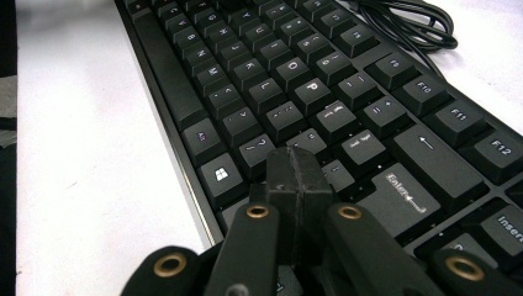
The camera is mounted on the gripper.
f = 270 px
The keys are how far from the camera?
around 13.8 centimetres
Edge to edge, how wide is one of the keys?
around 1.7 centimetres
